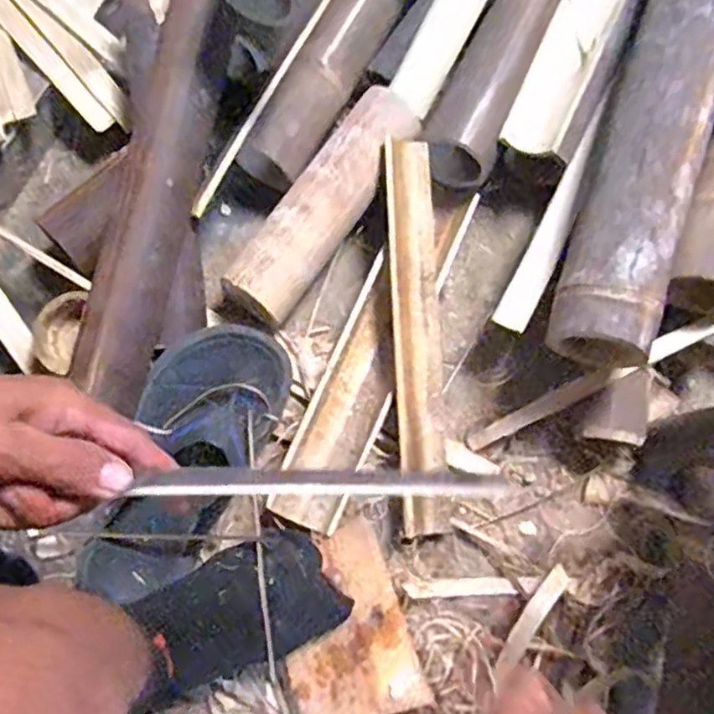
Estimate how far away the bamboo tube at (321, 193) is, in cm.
63.9
